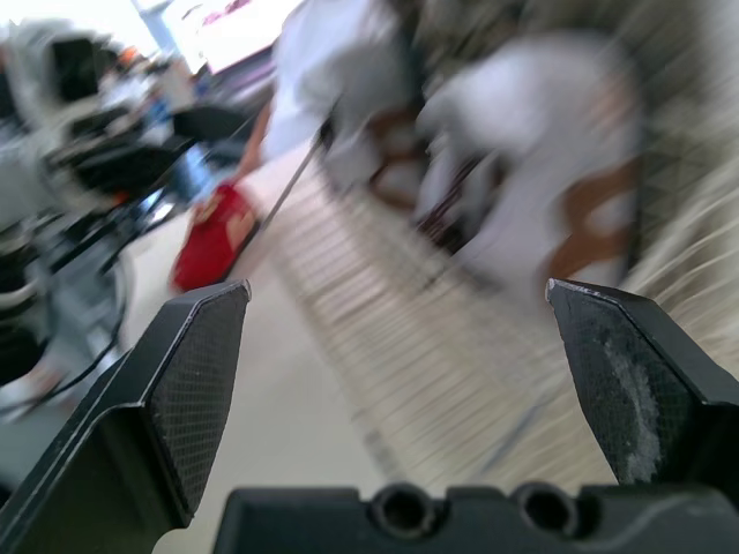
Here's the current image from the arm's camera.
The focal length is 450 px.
How long is the red shoe @ (224, 222) in actual size in meters? Roughly is fine. Return JSON.
Answer:
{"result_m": 0.14}
Range to the red shoe @ (224, 222) in meters? Roughly is fine. Return JSON.
Answer:
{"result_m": 0.53}
